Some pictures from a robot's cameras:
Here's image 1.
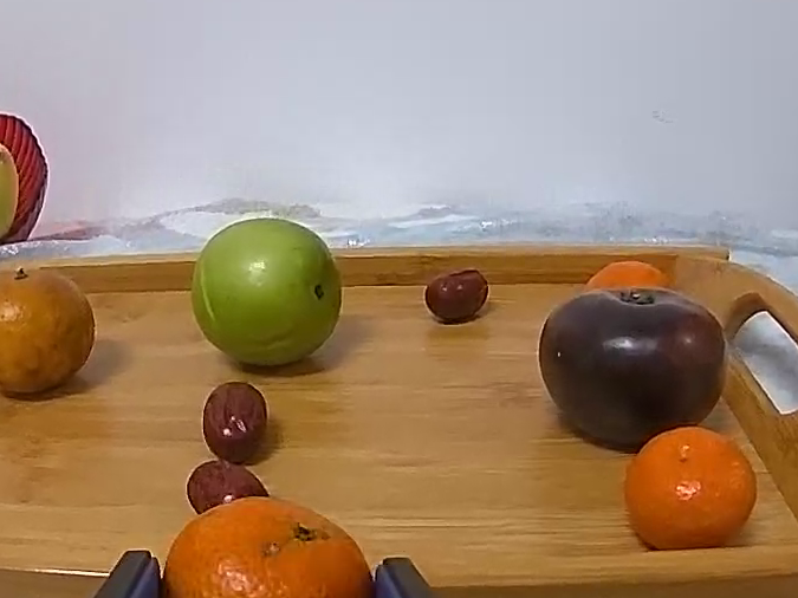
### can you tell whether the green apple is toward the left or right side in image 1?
Left.

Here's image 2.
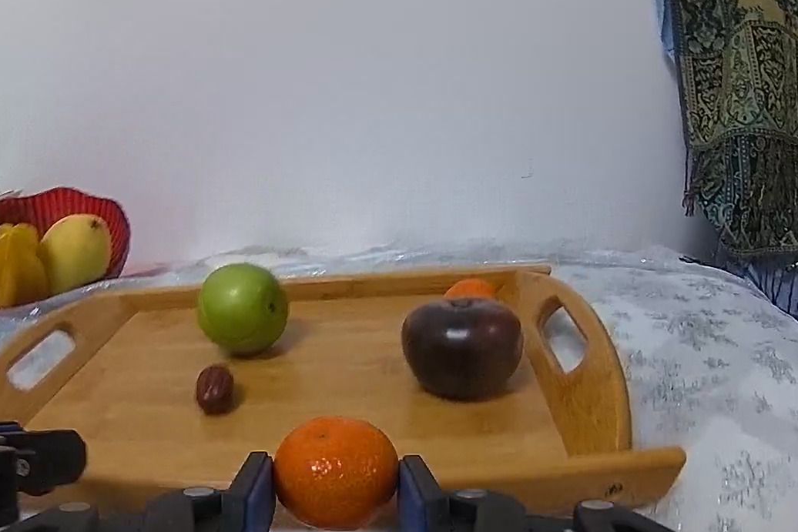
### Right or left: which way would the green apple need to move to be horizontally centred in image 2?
Right.

